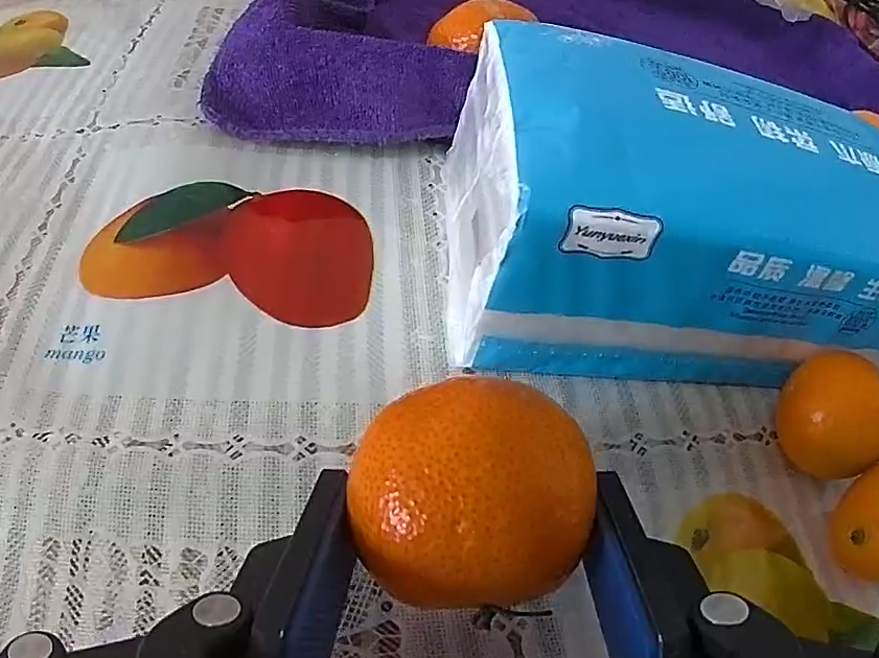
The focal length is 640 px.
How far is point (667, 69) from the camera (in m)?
0.156
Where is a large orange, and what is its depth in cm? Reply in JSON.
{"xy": [469, 496], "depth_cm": 9.0}
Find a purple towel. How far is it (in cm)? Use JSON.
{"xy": [324, 59], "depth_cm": 18.0}
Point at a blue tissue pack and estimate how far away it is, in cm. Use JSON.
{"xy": [649, 214], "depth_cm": 11.9}
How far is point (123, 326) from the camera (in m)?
0.142
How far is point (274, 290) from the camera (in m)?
0.159
